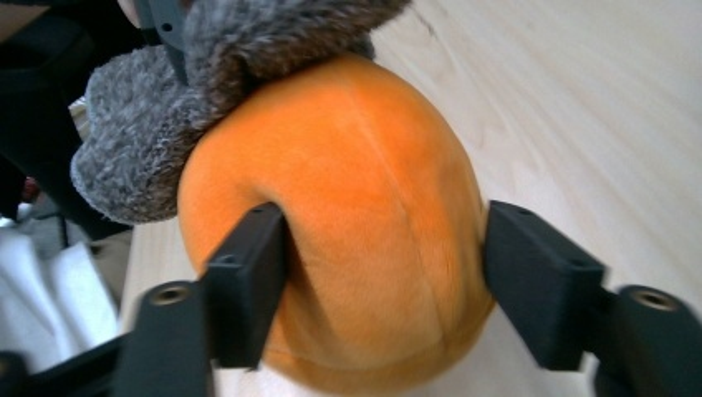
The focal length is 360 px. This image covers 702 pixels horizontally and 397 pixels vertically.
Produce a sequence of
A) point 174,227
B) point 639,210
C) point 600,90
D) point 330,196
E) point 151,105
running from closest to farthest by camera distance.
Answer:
point 330,196 → point 151,105 → point 639,210 → point 174,227 → point 600,90

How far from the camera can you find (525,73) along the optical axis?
280mm

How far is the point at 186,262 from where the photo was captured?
0.216 meters

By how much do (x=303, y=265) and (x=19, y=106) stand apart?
1.317ft

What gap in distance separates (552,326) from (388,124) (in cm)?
6.3

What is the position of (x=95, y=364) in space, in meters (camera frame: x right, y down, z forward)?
(-0.044, 0.029, 0.061)

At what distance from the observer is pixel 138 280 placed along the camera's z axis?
21.2cm

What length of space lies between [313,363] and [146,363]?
4.7 centimetres

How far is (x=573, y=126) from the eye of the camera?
0.786 feet

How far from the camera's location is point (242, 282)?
65 millimetres

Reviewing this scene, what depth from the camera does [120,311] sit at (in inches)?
11.25

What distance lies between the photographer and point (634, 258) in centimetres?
18.0

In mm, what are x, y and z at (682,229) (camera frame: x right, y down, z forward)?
(173, 16, 186)

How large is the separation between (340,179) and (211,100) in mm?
50

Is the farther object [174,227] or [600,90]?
[600,90]

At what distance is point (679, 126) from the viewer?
0.227 m

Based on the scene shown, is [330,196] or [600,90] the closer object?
[330,196]

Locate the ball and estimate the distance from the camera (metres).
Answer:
(348, 240), 0.082 metres
